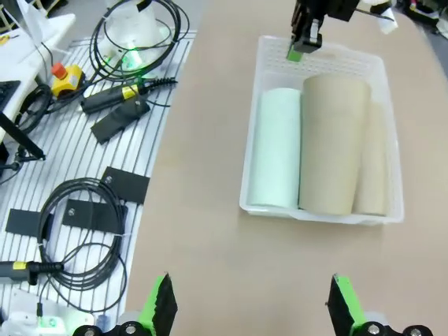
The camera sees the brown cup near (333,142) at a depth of 30.6cm.
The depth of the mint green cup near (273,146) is 35.3cm.
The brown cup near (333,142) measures 7.4cm across.
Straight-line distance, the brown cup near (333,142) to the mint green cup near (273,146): 7.9cm.
